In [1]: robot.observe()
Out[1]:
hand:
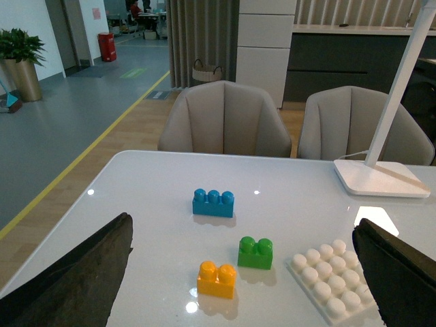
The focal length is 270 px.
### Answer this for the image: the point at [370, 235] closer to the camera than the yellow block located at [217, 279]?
yep

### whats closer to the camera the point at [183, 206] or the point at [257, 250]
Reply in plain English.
The point at [257, 250], I think.

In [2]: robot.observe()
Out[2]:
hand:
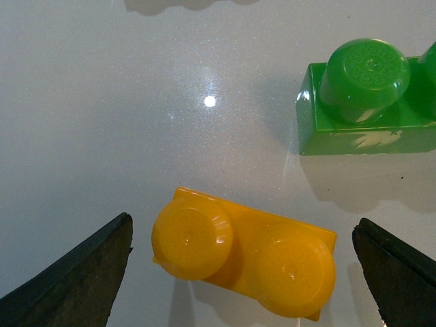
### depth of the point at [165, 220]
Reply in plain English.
The point at [165, 220] sits about 91 millimetres away.

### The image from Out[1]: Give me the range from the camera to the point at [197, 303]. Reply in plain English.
I'd estimate 460 millimetres.

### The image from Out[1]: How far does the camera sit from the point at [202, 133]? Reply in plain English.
The depth is 1035 millimetres.

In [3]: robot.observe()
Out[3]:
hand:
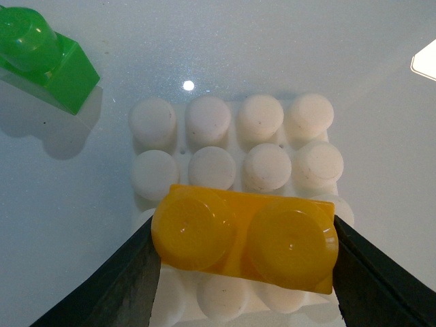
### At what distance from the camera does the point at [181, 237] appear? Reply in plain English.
Roughly 82 millimetres.

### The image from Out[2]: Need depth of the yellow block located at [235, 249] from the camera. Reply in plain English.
Its depth is about 94 millimetres.

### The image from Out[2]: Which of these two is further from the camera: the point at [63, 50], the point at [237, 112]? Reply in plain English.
The point at [63, 50], I'd say.

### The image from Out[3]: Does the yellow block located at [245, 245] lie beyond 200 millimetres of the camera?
nope

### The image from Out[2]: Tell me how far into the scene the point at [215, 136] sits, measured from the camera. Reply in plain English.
Depth: 156 millimetres.

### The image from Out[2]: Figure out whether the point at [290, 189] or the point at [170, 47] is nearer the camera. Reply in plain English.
It looks like the point at [290, 189] is nearer.

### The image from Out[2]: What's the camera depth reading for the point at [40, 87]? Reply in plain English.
The camera is 181 millimetres from the point at [40, 87].

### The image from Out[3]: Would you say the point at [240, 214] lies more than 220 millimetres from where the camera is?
nope

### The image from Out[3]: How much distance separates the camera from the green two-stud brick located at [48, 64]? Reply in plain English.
About 135 millimetres.

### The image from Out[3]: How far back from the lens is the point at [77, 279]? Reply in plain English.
Somewhere near 157 millimetres.

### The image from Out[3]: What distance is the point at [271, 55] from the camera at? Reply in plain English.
Maybe 202 millimetres.

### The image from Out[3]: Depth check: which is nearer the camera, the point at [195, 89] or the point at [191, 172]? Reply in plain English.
Pretty sure it's the point at [191, 172].

